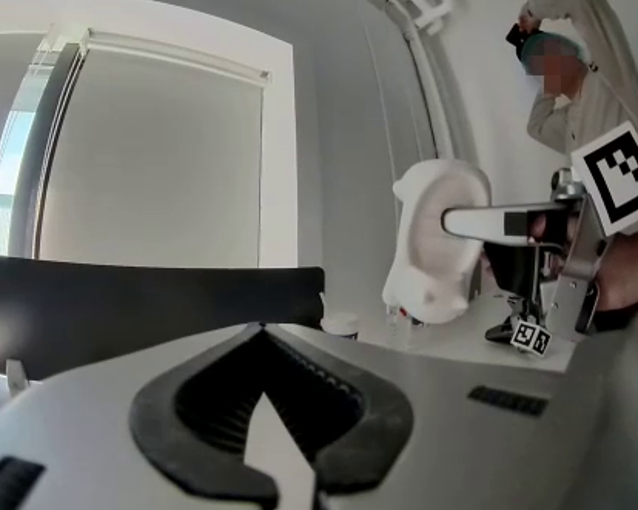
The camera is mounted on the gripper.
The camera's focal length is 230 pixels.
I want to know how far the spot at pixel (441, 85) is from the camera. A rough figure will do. About 144cm
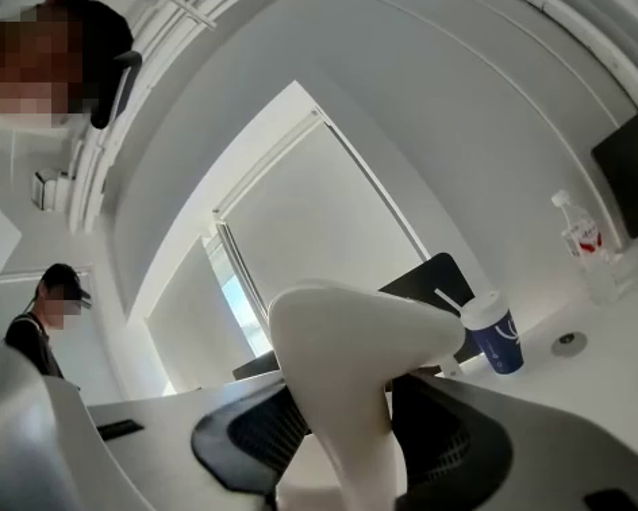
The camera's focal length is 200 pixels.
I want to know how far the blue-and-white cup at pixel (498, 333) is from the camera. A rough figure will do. About 23cm
